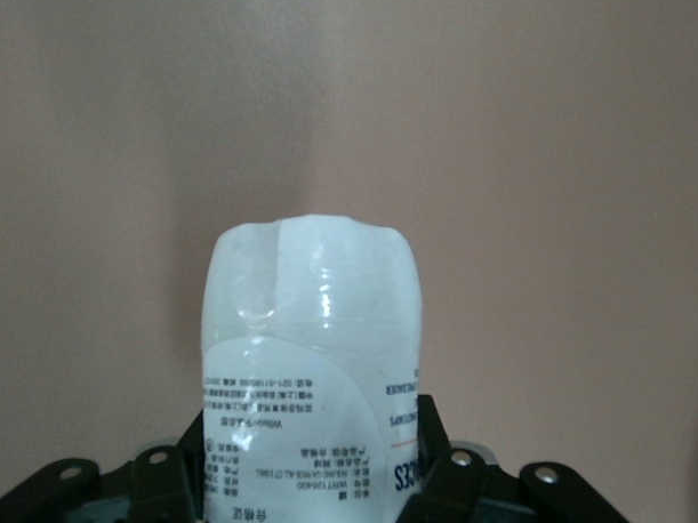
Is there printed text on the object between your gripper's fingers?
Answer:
Yes, there is.
pixel (531, 119) further than 0.13 meters from cam
Return a boolean.
Answer:
true
How far is the can at (313, 360) from me, looking through this camera (m)?
Answer:
Its depth is about 0.116 meters.
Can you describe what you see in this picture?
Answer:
Black gripper fingers are on either side of a translucent whitish container with an upside-down printed label, in front of a plain beige-grey background.
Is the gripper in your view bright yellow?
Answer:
No, the gripper is black.
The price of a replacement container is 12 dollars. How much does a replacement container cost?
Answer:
A replacement container costs 12 dollars.
